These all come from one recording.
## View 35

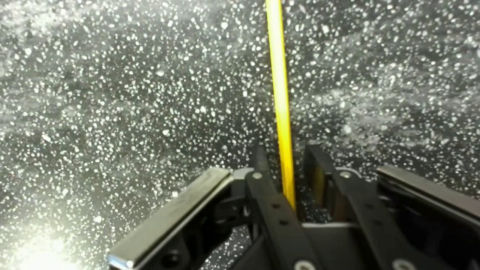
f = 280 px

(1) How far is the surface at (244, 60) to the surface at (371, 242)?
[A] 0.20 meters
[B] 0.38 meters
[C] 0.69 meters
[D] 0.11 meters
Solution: [D]
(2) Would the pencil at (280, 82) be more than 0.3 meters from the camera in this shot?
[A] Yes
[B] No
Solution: [B]
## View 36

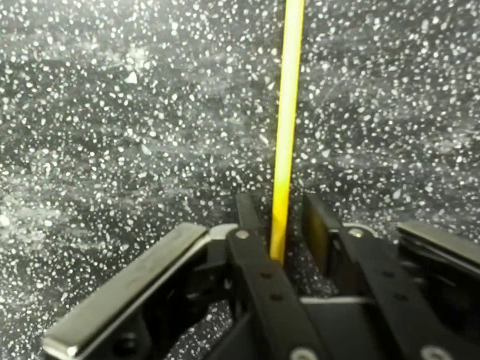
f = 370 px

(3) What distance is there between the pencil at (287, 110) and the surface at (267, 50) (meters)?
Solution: 0.03 meters.
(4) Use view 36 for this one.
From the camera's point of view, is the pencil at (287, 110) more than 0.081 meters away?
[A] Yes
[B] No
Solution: [A]
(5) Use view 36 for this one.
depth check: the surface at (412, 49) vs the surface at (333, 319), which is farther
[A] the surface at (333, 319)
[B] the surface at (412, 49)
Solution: [B]
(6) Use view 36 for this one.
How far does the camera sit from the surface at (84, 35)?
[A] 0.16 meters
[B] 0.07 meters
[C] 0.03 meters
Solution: [A]
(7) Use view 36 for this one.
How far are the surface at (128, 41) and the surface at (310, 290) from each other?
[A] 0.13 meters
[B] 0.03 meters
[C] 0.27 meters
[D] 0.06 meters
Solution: [A]
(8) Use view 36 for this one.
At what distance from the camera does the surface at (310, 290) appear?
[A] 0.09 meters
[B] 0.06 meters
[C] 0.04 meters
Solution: [A]
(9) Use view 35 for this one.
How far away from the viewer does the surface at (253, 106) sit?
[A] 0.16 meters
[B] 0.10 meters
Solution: [A]
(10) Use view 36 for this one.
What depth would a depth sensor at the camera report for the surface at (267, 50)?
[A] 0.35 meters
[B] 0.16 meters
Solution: [B]
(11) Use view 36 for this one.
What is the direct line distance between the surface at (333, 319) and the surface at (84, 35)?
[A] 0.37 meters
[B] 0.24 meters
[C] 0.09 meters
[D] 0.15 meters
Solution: [D]
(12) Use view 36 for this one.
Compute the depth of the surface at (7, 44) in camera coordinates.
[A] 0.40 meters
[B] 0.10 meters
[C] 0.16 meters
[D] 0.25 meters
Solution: [C]
